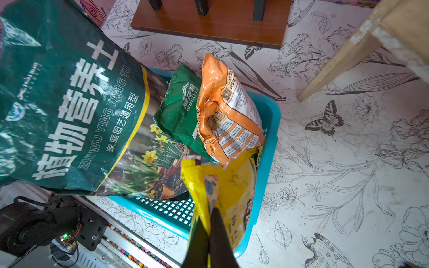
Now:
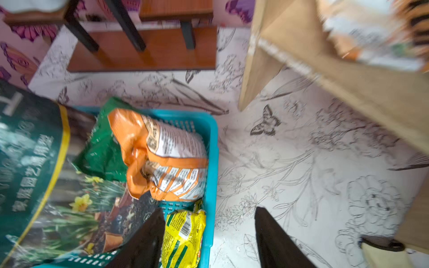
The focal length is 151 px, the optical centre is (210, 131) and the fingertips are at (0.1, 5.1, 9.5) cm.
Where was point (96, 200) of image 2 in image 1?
[160, 157]
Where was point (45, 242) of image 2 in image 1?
[124, 180]
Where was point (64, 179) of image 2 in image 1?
[141, 134]
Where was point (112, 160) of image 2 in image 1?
[180, 123]
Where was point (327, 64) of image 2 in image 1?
out of view
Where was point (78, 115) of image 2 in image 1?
[153, 78]
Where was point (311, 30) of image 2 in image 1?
out of view
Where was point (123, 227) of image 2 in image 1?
[176, 184]
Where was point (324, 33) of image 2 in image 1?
out of view
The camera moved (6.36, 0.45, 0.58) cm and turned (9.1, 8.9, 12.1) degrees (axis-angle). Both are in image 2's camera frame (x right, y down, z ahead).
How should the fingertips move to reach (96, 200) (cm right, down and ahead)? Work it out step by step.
Same point in image 1: (160, 157)
Lens distortion: small
Without the rotation = (160, 157) rotated by (-9.1, -8.9, -12.1) degrees = (139, 199)
Shift in x = 139 - 96 = 43 px
Pixels from centre = 139 - 210 = -71 px
Depth = (focal length * move right - pixels from centre * move ahead) / shift = (151 * 6.36 - (-71) * 0.58) / 43 = (960.36 - (-41.18)) / 43 = 1001.54 / 43 = 23.3 cm
Right of the camera: about -17.6 cm
Down from the camera: about 9.9 cm
From the fingertips = (right, down, depth) - fingertips = (-17.6, 9.9, 23.3) - (0.1, 5.1, 9.5) = (-17.7, 4.8, 13.8) cm
Between the fingers? no
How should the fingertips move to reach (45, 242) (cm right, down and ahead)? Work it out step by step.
Same point in image 1: (124, 180)
Lens distortion: small
Without the rotation = (124, 180) rotated by (-9.1, -8.9, -12.1) degrees = (99, 239)
Shift in x = 99 - 45 = 54 px
Pixels from centre = 99 - 210 = -111 px
Depth = (focal length * move right - pixels from centre * move ahead) / shift = (151 * 6.36 - (-111) * 0.58) / 54 = (960.36 - (-64.38)) / 54 = 1024.74 / 54 = 19.0 cm
Right of the camera: about -20.8 cm
Down from the camera: about 13.1 cm
From the fingertips = (right, down, depth) - fingertips = (-20.8, 13.1, 19.0) - (0.1, 5.1, 9.5) = (-20.9, 8.0, 9.5) cm
Between the fingers? no
